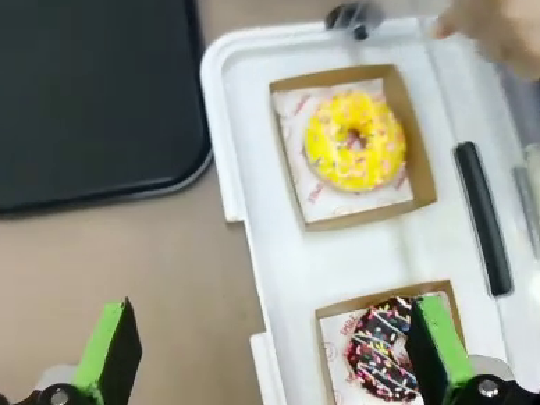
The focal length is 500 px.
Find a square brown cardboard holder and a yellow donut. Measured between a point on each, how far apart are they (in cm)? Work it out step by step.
Square brown cardboard holder: pixel (418, 167), depth ≈ 46.6 cm
Yellow donut: pixel (343, 120), depth ≈ 44.9 cm
Difference in the image plane ≈ 8.5 cm
Depth difference = 46.6 - 44.9 = 1.7 cm
Straight-line distance = sqrt(difference in the image plane^2 + depth difference^2) = sqrt(8.5^2 + 1.7^2) = 8.7 cm
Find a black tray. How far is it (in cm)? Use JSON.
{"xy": [77, 106], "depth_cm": 45.0}
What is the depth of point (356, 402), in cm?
41.1
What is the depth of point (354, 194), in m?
0.47
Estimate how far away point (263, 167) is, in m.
0.46
